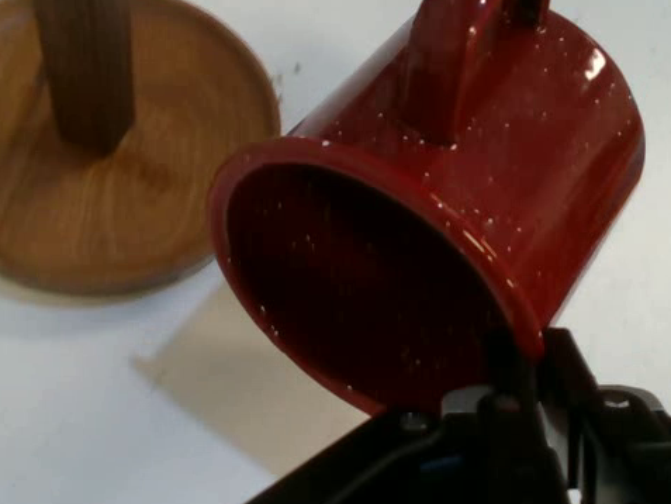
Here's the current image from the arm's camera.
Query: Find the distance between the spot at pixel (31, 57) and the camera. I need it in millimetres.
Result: 348 millimetres.
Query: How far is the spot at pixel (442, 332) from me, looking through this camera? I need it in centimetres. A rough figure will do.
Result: 23 centimetres.
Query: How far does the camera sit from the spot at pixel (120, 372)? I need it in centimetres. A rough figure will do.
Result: 31 centimetres.
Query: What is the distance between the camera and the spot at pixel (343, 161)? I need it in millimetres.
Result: 162 millimetres.
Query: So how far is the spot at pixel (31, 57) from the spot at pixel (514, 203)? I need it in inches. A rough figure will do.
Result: 10 inches.
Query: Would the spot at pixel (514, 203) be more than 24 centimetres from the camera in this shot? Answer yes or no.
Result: No.
